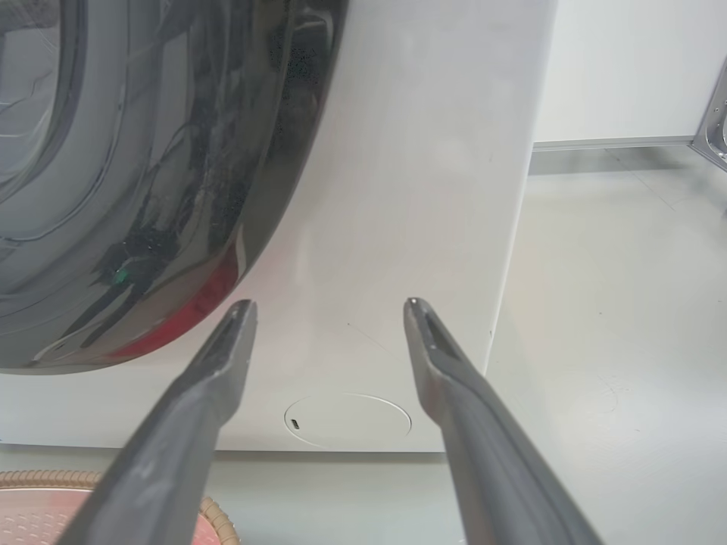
Compare the depth of point (371, 370) and the washing machine at (403, 188). Which is farther? Point (371, 370)
Tell me how far into the scene point (652, 344) sits, measured from the camera. 45.8 centimeters
Tell me how far into the scene point (53, 399) sits, measured from the camera. 32.2 centimeters
Along the viewing direction, how far away is point (634, 384)? 41.7 centimeters
Tell me how far into the scene point (606, 356) sits, measured from the camera. 45.3 centimeters
